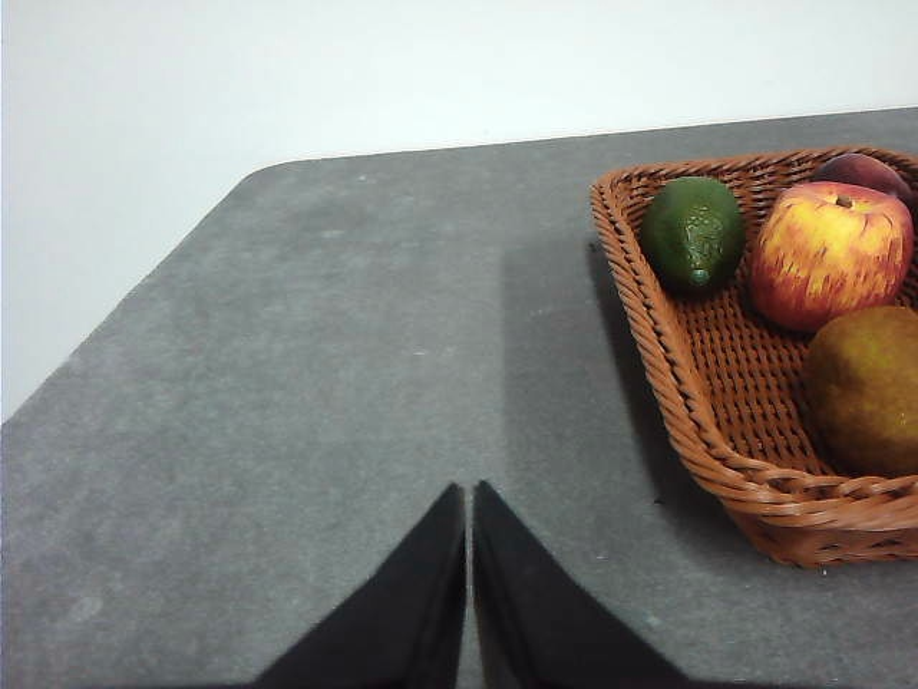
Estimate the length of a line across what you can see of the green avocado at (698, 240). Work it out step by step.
Real size: about 6.9 cm
Edge pixels: (667, 184), (723, 286)
Size in pixels = sqrt((723 - 667)^2 + (286 - 184)^2) = 116 px
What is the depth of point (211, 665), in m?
0.224
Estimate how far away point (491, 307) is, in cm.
41.1
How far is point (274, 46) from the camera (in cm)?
65.5
